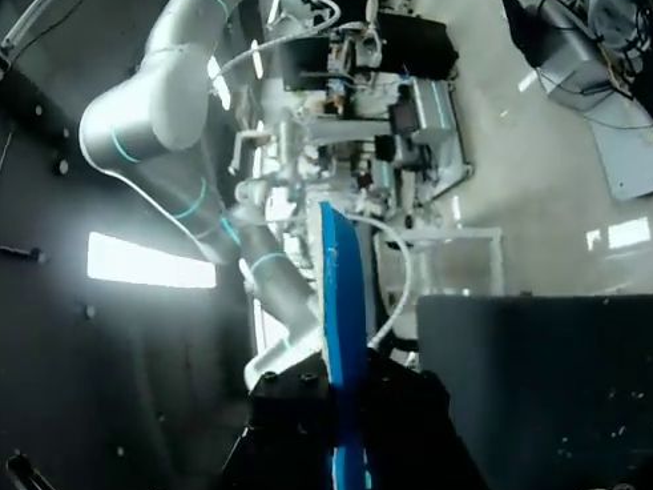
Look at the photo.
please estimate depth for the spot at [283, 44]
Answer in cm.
155.8
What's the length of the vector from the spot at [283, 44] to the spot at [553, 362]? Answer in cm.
208.8
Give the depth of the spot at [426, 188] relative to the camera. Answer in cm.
213.9
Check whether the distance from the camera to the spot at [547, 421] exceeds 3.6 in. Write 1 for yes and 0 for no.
1
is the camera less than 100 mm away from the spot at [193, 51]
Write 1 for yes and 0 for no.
0
